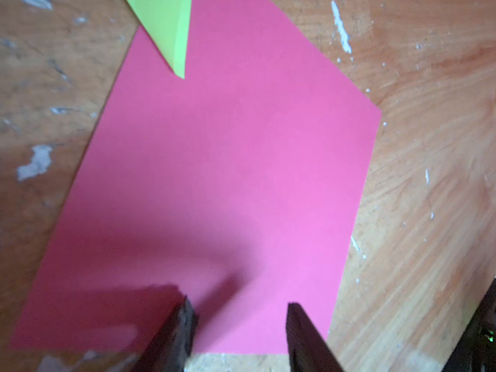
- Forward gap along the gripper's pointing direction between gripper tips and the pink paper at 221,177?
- 2.8 centimetres.
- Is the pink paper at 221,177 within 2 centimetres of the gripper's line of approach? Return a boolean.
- false
